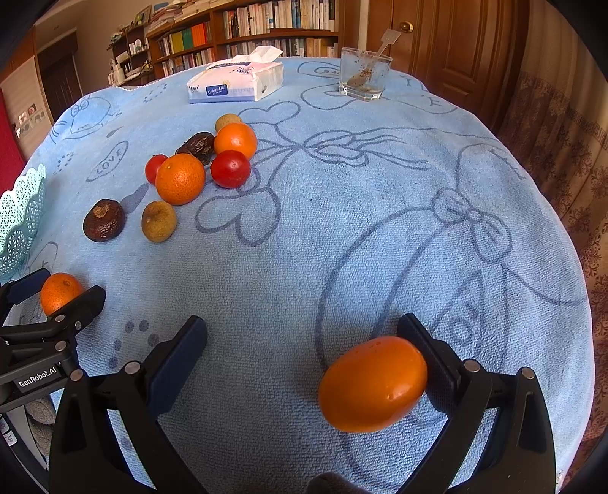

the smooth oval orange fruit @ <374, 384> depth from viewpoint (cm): 7
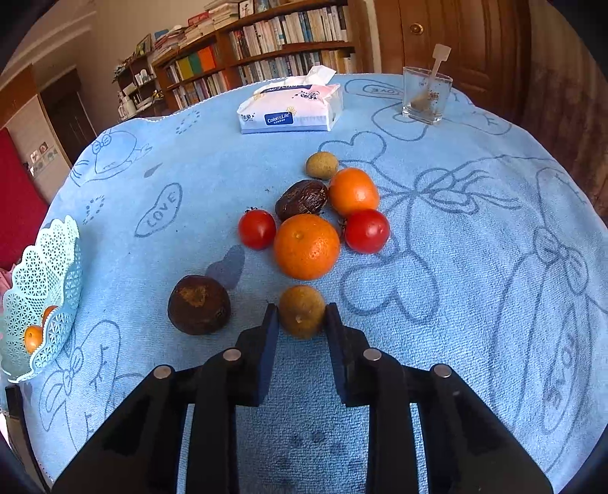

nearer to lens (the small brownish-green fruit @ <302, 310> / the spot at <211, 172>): small brownish-green fruit @ <302, 310>
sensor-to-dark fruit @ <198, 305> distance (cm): 12
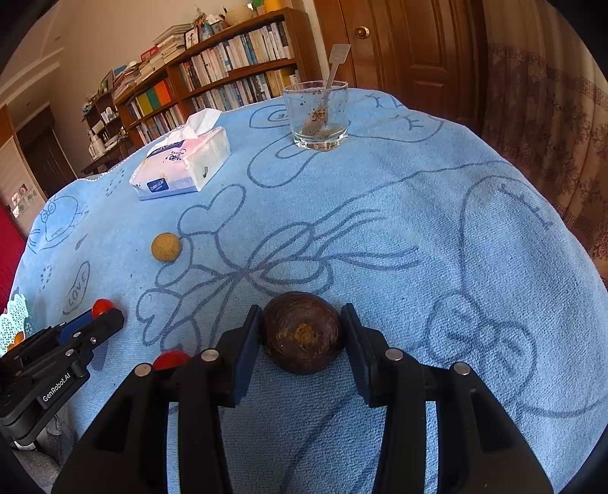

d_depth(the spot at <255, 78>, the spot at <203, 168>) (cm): 71
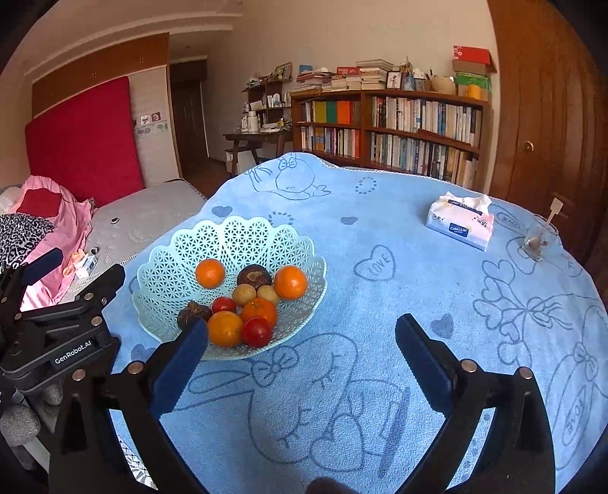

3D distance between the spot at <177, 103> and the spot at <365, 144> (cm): 489
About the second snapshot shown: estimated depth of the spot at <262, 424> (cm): 10
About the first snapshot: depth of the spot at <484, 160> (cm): 17
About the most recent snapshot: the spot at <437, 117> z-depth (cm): 101
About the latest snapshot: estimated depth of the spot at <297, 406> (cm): 17
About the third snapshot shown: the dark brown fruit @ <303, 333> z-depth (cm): 10
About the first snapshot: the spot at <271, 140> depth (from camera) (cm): 20
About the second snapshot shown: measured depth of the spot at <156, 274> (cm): 17
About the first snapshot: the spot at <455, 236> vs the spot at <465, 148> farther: spot at <465, 148>
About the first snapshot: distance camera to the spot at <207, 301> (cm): 12
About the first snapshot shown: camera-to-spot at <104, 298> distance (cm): 11
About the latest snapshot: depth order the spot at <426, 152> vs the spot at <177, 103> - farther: spot at <177, 103>
